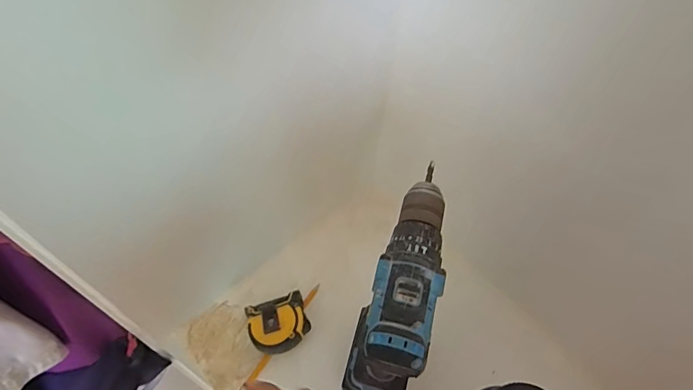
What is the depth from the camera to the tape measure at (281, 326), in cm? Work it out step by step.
Edges: (248, 335), (307, 316)
Real size parallel to the image plane ≈ 8.3 cm
Apparent size = √((307 − 248)² + (335 − 316)²) = 62 px
Focal length ≈ 420 px
Distance = focal length × real size / apparent size = 420 × 8.3 / 62 = 56.2 cm
